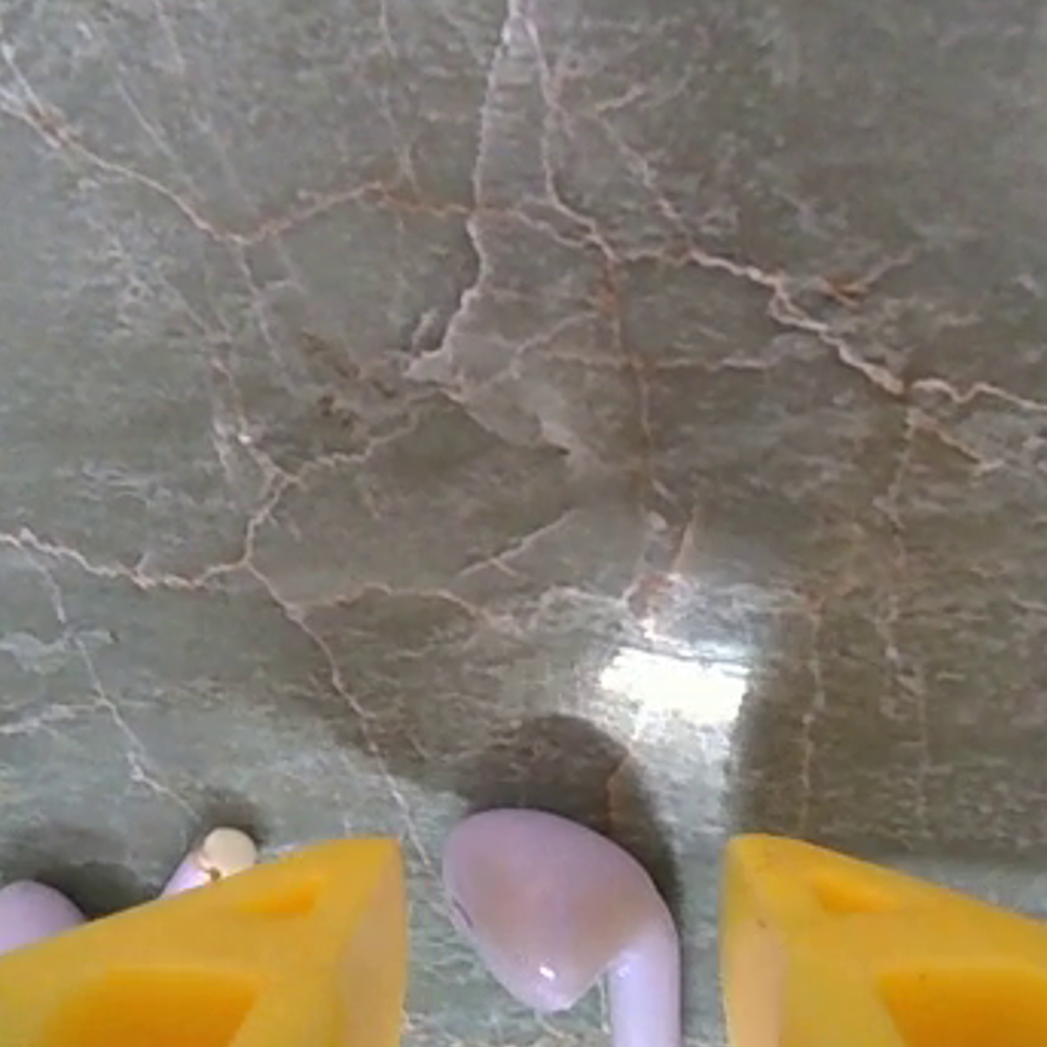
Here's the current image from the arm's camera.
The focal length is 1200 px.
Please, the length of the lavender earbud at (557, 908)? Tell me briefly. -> Approximately 2.6 centimetres.
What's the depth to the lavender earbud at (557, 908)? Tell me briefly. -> Roughly 9.3 centimetres from the viewpoint.
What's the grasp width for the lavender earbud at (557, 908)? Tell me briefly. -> 1.4 centimetres, roughly.
